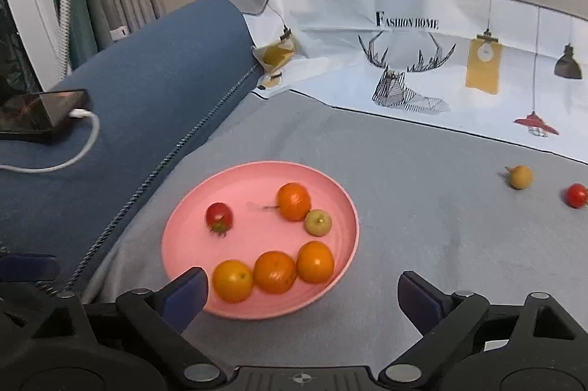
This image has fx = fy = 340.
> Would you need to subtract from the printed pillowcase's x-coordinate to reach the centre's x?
Yes
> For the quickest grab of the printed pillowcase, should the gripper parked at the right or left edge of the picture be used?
Right
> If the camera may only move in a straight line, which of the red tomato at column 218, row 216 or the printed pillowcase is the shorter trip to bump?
The red tomato
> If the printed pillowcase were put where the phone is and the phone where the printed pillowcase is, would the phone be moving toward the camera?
No
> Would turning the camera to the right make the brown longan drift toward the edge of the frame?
No
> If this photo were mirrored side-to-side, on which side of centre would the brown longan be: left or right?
Left
